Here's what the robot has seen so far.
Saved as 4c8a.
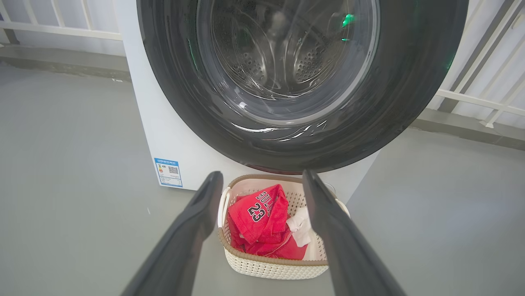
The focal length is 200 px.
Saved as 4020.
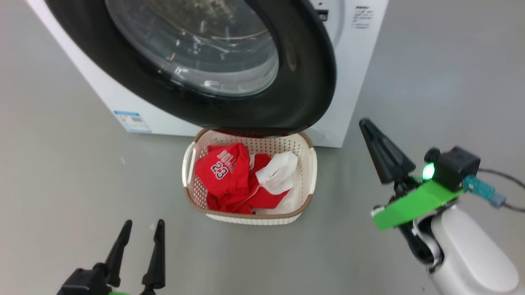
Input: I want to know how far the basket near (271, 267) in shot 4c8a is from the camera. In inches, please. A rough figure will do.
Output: About 16 in.
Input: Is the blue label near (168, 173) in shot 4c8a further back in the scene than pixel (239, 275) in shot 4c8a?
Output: Yes.
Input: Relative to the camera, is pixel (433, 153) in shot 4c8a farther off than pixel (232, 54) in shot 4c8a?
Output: Yes.
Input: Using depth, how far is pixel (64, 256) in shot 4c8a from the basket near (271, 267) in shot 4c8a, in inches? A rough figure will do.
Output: About 20 in.
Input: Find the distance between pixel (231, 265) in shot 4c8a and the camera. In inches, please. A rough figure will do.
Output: About 18 in.
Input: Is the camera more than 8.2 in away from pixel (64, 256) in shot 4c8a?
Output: Yes.
